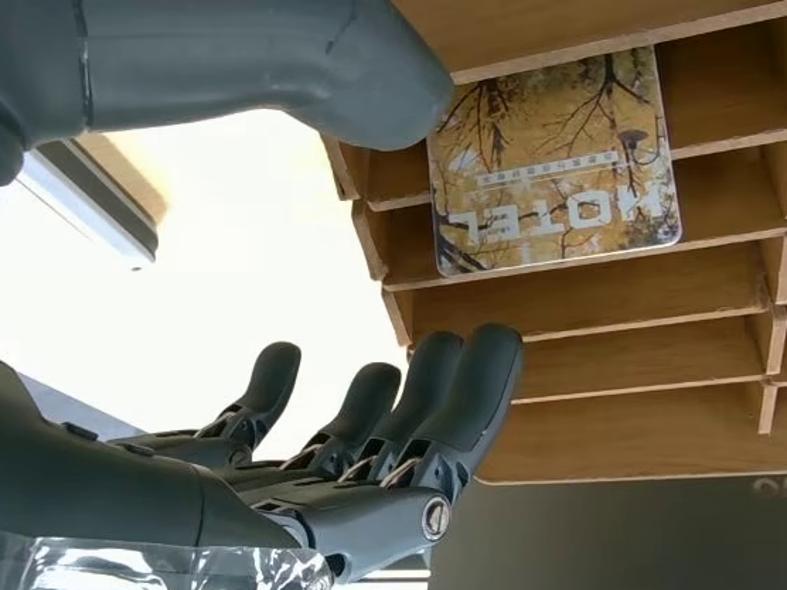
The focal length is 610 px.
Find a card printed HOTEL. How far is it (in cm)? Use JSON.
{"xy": [552, 159], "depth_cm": 14.0}
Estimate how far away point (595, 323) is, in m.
0.171
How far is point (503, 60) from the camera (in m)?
0.128
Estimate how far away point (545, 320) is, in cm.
17.6
